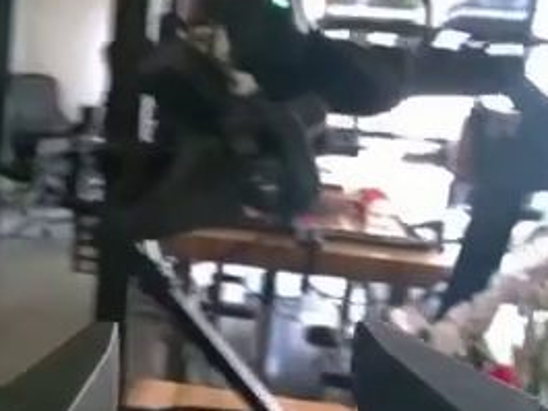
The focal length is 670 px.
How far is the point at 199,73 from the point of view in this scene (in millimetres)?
413

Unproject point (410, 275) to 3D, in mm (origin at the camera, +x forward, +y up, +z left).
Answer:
(1741, -178, -336)

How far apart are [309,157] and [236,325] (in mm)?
2568

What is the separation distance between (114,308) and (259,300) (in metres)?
2.373

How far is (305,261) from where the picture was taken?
5.700ft

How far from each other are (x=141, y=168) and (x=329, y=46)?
0.156m

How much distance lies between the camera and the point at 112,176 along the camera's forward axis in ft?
1.550

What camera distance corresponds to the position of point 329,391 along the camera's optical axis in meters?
2.297

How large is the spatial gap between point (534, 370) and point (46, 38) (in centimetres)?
462.4

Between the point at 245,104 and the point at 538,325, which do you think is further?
the point at 245,104

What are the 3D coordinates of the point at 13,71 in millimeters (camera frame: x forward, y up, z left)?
(4278, 884, 1710)

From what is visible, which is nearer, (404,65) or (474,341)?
(474,341)

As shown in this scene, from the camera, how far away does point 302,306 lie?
3.023m

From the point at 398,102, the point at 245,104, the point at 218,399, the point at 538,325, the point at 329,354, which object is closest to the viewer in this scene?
the point at 538,325

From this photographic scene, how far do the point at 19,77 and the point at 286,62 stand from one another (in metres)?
4.317

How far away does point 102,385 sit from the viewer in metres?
0.086

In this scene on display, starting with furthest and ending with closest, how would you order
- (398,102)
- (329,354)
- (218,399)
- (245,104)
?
(329,354)
(218,399)
(398,102)
(245,104)

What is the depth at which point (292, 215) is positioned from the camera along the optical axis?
40.5 cm

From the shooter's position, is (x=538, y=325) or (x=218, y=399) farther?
(x=218, y=399)

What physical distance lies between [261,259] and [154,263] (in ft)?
3.524

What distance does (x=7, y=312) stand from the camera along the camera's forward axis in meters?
3.228

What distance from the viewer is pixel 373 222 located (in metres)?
2.010

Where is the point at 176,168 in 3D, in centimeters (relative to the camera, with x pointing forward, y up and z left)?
(40.2, 2.2, 5.9)
